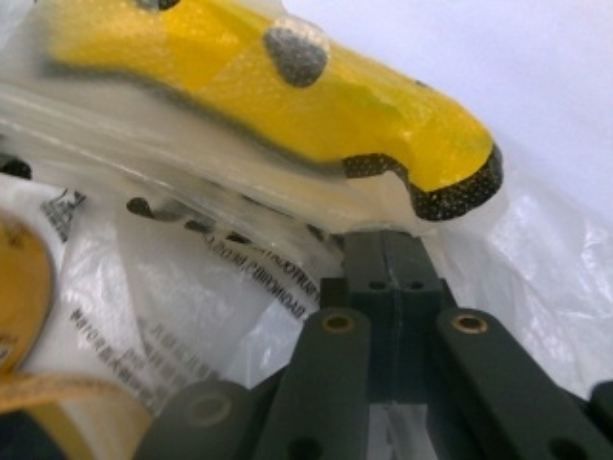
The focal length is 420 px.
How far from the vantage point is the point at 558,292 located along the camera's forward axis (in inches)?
4.96

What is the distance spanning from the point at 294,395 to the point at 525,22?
161 millimetres

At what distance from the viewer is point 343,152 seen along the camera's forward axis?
0.330 ft

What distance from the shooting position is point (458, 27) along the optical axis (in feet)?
0.501

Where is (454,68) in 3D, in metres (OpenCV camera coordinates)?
(0.055, -0.060, 0.150)

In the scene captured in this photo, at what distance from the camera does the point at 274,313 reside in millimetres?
101

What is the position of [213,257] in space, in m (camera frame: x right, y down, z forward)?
(-0.023, 0.007, 0.106)

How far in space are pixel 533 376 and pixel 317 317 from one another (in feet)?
0.115

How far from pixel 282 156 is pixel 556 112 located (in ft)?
0.343

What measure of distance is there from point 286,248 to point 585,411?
0.234 ft

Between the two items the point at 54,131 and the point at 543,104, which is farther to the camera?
the point at 543,104

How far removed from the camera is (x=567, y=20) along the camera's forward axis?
0.146 metres

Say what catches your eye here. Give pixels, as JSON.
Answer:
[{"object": "yellow-and-black packet", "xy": [318, 96]}]

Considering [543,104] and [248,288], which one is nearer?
[248,288]

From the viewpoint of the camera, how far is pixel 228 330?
9.9 centimetres

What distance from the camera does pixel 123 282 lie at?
0.332 ft

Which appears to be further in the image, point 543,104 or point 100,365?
point 543,104

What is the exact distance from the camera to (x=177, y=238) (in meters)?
0.109
